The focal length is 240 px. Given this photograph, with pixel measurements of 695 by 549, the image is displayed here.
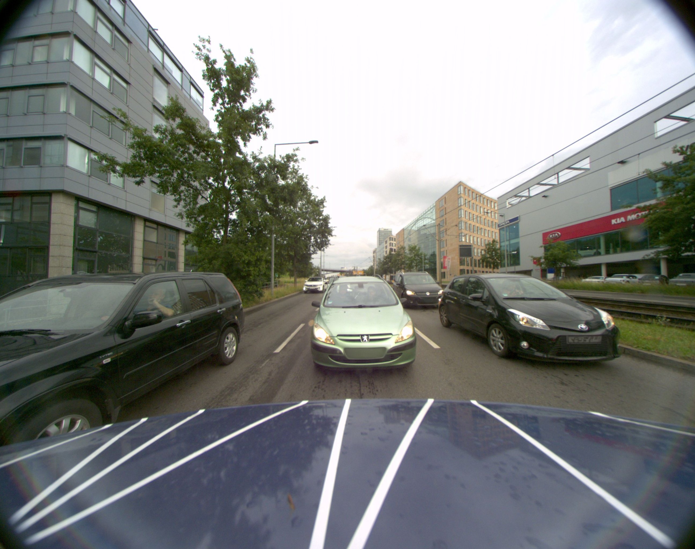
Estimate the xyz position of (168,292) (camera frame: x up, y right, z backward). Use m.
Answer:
(-0.20, -2.41, -3.27)

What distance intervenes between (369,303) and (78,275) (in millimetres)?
21513

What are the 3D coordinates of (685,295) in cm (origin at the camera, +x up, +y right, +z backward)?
(-129, 2412, -1747)

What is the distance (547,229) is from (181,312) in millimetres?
53522

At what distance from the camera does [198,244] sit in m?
13.1

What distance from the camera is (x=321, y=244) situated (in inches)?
1102

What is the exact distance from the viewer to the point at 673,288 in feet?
60.9

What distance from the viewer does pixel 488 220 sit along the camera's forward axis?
262 ft

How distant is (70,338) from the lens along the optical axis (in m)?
3.10

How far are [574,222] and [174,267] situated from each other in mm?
53565

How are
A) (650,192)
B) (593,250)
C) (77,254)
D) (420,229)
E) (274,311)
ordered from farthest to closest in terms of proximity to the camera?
(593,250) > (420,229) > (650,192) > (77,254) > (274,311)

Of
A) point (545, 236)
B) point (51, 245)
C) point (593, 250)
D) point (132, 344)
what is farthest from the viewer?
point (593, 250)

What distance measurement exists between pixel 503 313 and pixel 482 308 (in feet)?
1.53

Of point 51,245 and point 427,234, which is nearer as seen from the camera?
point 51,245

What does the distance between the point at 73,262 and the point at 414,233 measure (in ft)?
102

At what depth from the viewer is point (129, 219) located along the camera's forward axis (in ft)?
64.8

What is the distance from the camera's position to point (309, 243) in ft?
85.6

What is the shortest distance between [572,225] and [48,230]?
188ft

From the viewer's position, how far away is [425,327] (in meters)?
7.40

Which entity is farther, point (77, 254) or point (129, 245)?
point (129, 245)

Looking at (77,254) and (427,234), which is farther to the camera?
(427,234)

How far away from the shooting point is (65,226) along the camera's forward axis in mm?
15332

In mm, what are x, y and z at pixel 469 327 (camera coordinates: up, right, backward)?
(-1086, 2606, -5263)
